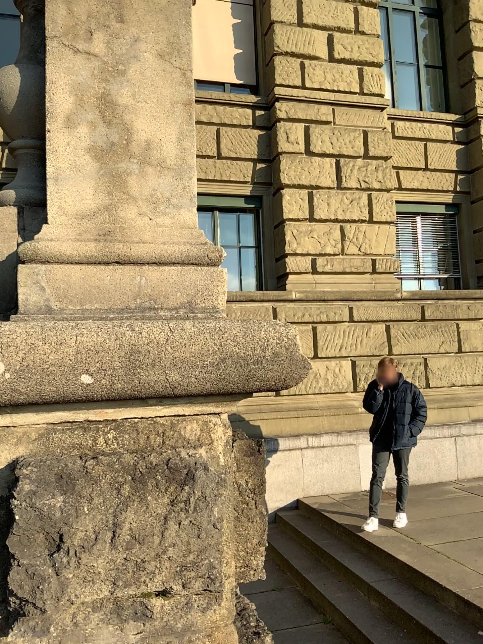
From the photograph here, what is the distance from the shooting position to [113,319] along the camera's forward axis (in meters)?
1.04

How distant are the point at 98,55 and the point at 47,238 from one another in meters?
0.43

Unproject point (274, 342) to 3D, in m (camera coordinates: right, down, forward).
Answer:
(0.06, 0.05, 1.01)

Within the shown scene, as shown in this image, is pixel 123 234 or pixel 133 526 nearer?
pixel 133 526

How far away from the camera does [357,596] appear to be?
4543 millimetres

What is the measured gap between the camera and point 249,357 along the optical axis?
1.00 meters

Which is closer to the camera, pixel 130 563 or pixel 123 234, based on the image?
pixel 130 563

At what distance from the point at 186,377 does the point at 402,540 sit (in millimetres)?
4668

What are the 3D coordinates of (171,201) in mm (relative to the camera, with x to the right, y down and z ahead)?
(-155, -254, 1195)

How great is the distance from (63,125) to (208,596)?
102 centimetres

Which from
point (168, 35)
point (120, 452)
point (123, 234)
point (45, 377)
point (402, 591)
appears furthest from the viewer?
point (402, 591)

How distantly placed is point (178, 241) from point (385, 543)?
463 centimetres

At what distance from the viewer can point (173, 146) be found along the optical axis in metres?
1.20

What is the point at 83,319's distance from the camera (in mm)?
1045

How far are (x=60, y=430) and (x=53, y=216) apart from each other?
450 millimetres

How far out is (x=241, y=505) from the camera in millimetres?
1147

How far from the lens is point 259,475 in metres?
1.17

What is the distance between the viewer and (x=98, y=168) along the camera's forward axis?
3.83 feet

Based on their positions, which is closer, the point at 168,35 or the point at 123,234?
the point at 123,234

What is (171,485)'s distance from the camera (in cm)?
100

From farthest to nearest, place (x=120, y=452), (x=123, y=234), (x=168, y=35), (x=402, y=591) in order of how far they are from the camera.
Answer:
(x=402, y=591), (x=168, y=35), (x=123, y=234), (x=120, y=452)

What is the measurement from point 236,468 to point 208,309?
347mm

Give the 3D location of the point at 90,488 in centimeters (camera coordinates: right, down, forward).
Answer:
(-27, 31, 96)
